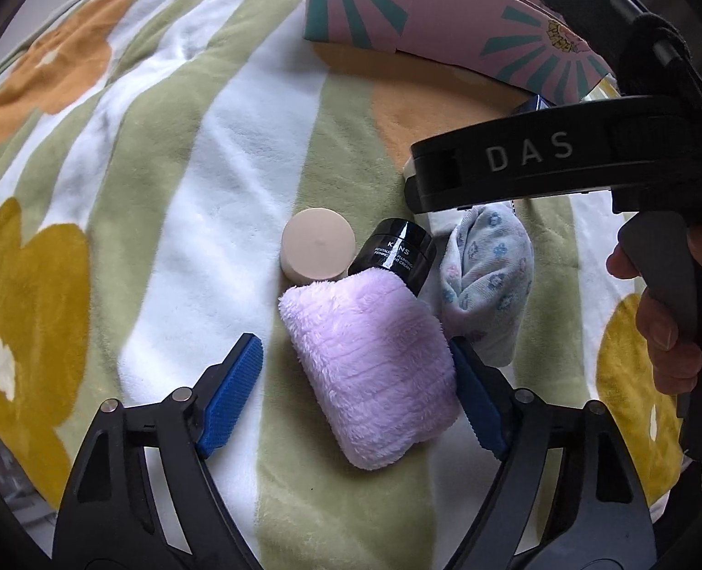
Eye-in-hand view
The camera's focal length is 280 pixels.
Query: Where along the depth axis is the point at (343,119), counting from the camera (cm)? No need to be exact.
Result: The range from the camera to the point at (343,119) is 17 cm.
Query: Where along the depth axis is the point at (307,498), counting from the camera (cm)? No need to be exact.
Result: The range from the camera to the point at (307,498) is 10 cm.
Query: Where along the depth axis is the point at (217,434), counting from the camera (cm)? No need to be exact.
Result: The range from the camera to the point at (217,434) is 7 cm.
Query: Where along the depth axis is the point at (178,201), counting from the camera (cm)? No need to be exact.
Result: The range from the camera to the point at (178,201) is 13 cm.
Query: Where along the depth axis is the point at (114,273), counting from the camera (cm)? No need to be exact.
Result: The range from the camera to the point at (114,273) is 11 cm.
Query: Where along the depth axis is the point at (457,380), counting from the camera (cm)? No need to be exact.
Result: The range from the camera to the point at (457,380) is 10 cm.
